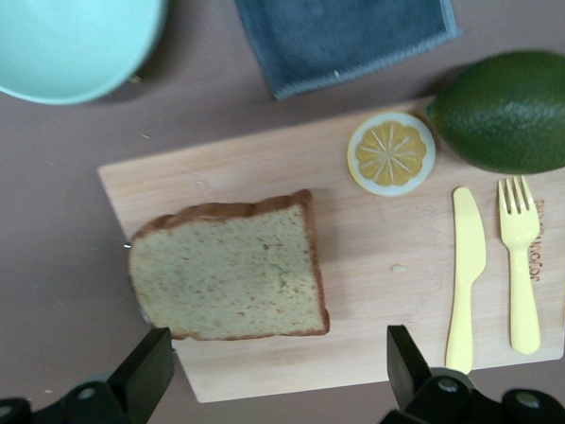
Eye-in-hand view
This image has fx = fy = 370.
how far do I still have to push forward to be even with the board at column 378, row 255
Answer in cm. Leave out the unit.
11.6
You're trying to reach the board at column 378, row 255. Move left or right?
right
